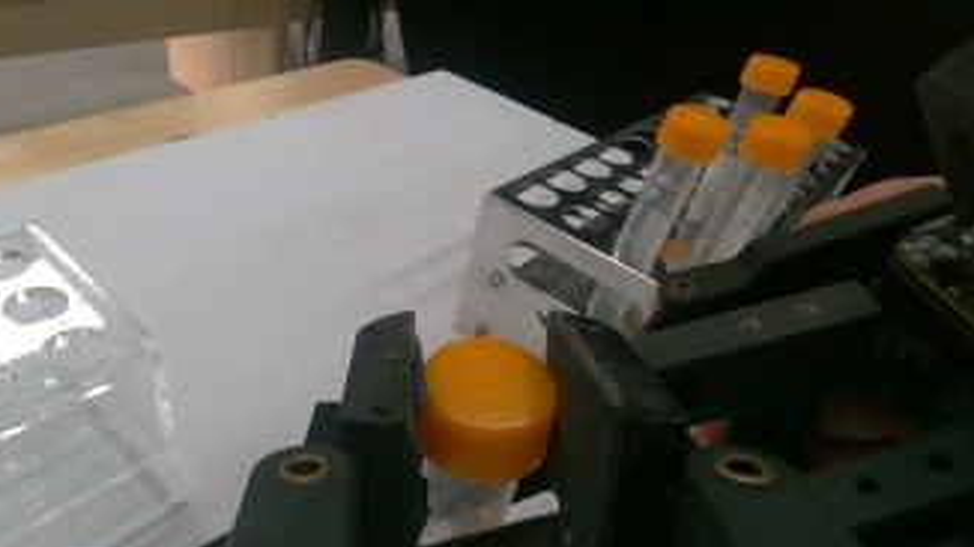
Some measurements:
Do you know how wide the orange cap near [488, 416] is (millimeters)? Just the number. 17
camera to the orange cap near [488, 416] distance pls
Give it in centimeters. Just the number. 9.1
